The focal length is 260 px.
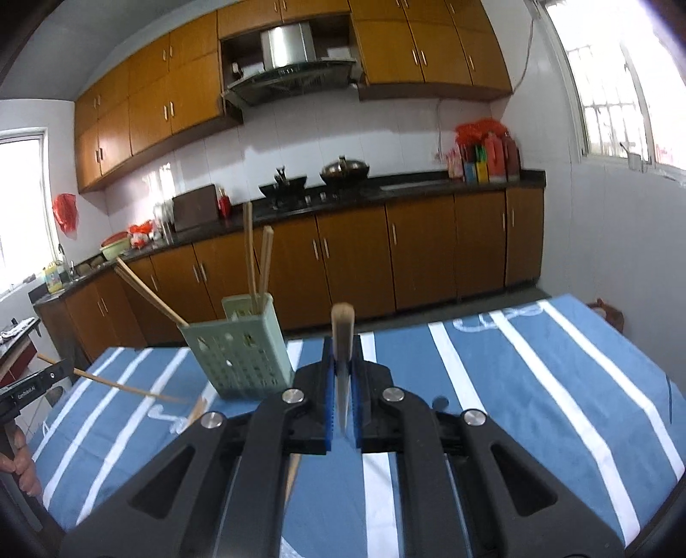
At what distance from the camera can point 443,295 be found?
1586mm

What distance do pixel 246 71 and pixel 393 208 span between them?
1.585m

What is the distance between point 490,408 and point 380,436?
296 millimetres

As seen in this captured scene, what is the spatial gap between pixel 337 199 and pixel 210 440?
148.9 centimetres

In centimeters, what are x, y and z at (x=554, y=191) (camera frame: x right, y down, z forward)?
(139.7, -58.2, 123.2)

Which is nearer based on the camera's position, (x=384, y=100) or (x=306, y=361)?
(x=306, y=361)

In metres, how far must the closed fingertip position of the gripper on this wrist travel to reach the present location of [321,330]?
1.540

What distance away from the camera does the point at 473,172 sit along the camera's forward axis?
1.646 m

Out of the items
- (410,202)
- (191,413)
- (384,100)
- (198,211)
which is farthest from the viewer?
(198,211)

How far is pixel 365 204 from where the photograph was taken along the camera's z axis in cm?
135.7

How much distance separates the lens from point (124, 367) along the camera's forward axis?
1.428 feet

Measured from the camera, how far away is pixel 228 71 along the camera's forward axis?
1.288 meters

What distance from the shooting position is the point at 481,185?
138.9 cm

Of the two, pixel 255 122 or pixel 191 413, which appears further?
pixel 255 122

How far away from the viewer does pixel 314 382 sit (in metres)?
0.084

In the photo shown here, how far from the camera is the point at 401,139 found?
5.685ft

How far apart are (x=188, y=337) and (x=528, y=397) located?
1.512 feet

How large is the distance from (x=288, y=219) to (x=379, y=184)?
82.9 cm

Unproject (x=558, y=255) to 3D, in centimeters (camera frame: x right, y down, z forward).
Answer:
(146.6, -16.5, 133.0)

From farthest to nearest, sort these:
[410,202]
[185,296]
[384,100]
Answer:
[384,100], [185,296], [410,202]

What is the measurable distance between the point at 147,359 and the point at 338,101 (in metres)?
1.932

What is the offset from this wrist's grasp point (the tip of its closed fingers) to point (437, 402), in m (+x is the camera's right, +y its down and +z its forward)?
(0.123, 0.123, 0.171)

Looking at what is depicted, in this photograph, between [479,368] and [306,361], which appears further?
[306,361]

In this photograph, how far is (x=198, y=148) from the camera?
1669 millimetres

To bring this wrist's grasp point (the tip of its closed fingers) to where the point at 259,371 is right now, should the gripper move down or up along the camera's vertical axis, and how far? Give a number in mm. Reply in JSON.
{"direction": "down", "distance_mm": 89}

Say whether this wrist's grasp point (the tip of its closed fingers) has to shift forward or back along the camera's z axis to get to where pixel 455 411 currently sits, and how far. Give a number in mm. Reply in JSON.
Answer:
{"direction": "forward", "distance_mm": 150}

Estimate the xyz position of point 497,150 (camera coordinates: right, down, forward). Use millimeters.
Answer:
(1057, -880, 1405)
